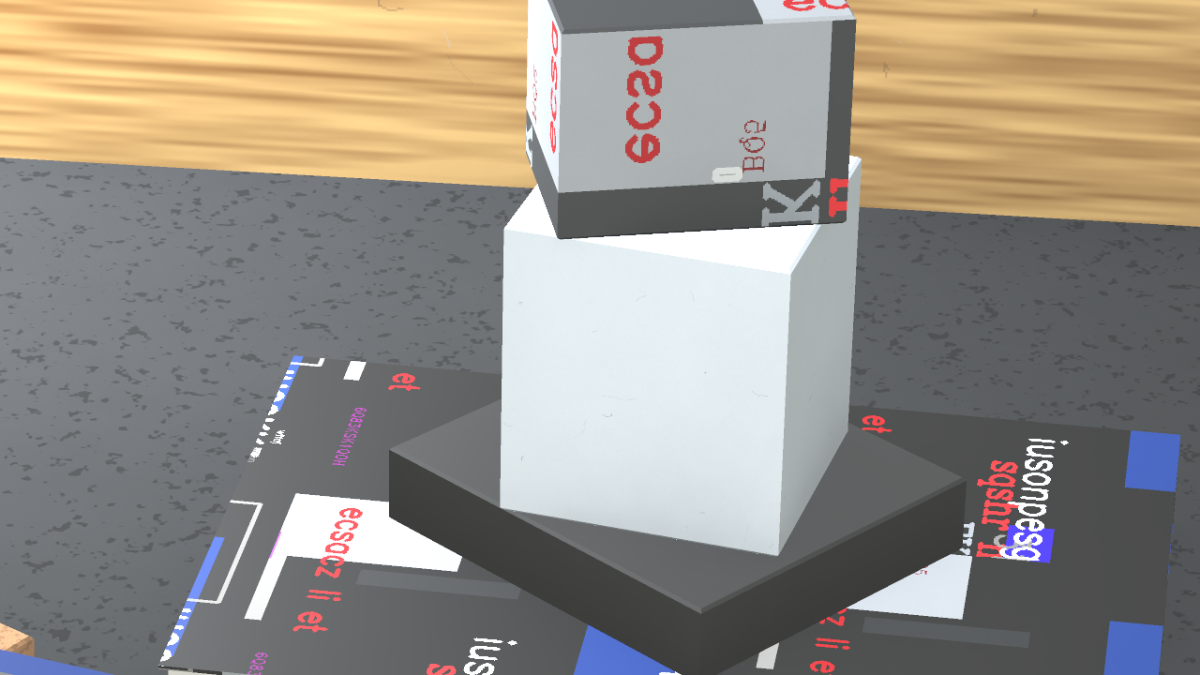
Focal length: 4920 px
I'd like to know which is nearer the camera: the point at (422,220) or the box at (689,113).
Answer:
The box at (689,113)
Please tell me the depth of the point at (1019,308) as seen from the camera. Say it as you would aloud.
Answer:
Five feet
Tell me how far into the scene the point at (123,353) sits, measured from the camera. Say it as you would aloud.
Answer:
Four feet
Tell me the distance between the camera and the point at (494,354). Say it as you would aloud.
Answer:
Five feet
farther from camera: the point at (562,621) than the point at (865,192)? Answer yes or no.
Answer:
No
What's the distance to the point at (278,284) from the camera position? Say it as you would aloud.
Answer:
Five feet
